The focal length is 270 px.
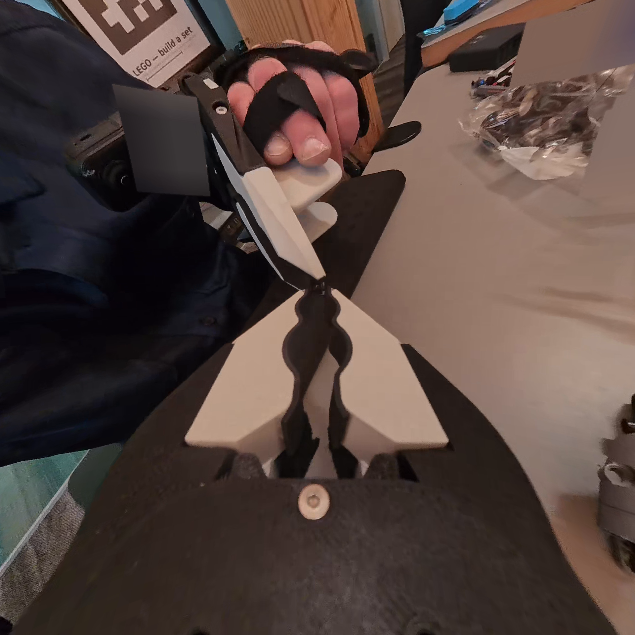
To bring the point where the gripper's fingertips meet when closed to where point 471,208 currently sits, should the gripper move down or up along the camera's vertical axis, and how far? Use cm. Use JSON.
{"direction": "up", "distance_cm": 9.4}

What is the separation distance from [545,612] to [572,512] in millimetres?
133

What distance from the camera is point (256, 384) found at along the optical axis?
0.256 ft

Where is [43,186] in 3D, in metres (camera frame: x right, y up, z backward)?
(-0.220, 0.106, -0.214)

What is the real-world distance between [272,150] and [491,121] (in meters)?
0.274

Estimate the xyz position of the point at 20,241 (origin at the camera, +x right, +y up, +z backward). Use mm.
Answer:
(-225, 58, -202)

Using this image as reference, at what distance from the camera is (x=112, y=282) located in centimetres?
24.5

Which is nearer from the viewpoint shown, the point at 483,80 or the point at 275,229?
the point at 275,229

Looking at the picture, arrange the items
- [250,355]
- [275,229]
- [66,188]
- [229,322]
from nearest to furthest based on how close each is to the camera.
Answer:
[250,355]
[275,229]
[66,188]
[229,322]

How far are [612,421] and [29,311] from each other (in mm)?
390

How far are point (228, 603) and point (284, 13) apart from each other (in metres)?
0.740

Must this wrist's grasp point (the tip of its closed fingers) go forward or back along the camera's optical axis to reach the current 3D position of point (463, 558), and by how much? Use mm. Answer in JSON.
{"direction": "back", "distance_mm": 110}

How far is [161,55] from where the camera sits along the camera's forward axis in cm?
57.3

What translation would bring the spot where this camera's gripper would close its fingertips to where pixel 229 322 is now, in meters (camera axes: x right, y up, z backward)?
(-0.108, -0.021, -0.171)

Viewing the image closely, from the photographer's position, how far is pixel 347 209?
330mm

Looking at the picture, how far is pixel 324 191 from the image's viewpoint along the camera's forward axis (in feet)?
0.504

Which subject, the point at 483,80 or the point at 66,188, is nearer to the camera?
the point at 66,188

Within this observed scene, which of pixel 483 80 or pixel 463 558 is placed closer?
pixel 463 558

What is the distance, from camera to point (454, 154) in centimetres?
33.1

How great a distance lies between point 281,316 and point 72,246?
0.709 feet

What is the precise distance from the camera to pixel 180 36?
1.886 ft

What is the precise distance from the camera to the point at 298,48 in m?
0.157

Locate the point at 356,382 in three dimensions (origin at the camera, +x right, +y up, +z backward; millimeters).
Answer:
(12, -19, -79)

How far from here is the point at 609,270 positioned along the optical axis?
7.04 inches

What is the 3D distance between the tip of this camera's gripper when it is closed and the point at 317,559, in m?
0.122

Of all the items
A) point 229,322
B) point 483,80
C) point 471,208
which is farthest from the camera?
point 483,80

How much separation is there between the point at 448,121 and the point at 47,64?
0.455 metres
